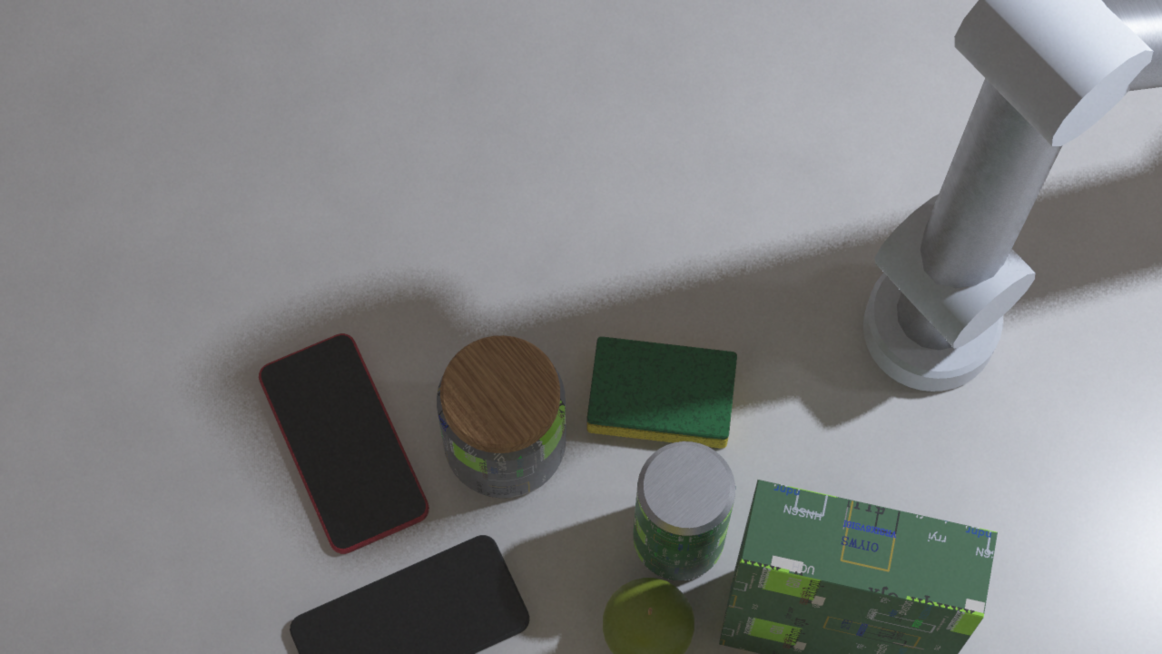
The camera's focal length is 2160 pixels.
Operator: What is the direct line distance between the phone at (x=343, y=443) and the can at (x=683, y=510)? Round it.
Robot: Best guess: 0.3 metres.
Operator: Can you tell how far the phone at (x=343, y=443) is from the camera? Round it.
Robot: I'd say 1.6 metres.
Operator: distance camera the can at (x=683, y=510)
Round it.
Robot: Depth: 1.4 metres.
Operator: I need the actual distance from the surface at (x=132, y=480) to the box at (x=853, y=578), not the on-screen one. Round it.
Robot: They're about 0.6 metres apart.
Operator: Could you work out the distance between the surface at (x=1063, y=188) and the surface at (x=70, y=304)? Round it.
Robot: About 0.8 metres apart.
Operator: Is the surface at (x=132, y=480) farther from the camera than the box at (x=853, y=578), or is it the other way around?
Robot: I'd go with the surface at (x=132, y=480).
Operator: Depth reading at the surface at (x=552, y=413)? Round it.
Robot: I'd estimate 1.5 metres.
